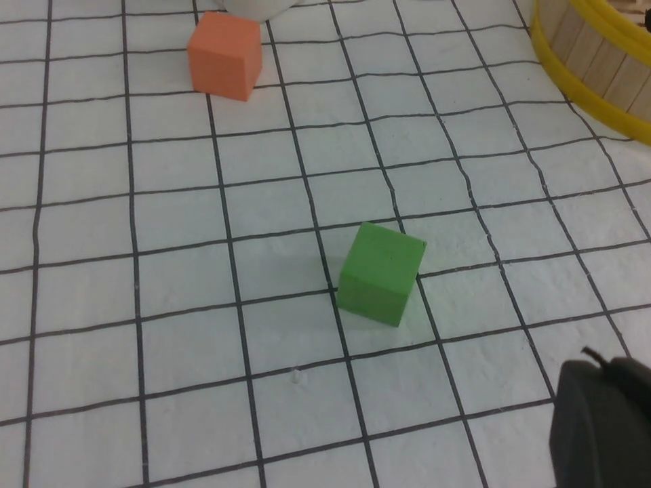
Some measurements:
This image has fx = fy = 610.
- What distance is the point at (432, 117) from the camera at in inches?
= 15.5
- Is the point at (102, 293) more distant from the camera than 5.2 inches? Write 1 for yes and 0 for no.
= 1
- How distant is the point at (102, 293) from the point at (96, 409) in inches?
= 2.3
- how far is it the point at (249, 320) to the point at (433, 135)
Give it in inches.
= 6.7
